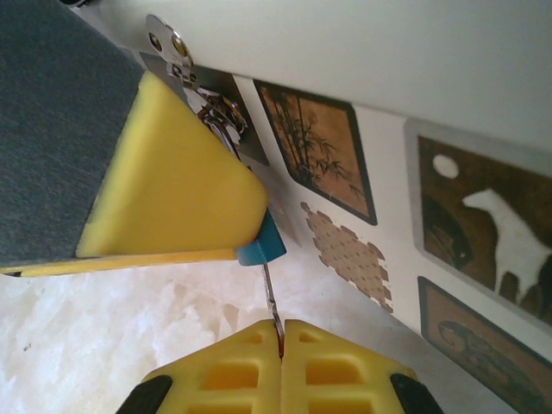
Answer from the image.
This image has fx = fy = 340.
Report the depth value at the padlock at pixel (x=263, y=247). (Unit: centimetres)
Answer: 8.6 centimetres.
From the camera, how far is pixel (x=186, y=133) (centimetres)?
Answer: 6.5 centimetres.
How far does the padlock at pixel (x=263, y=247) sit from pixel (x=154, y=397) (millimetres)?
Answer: 40 millimetres.
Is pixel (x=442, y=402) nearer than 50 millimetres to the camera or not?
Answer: No.
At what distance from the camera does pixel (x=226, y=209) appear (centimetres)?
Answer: 7.4 centimetres.
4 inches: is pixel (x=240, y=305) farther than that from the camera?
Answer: Yes.
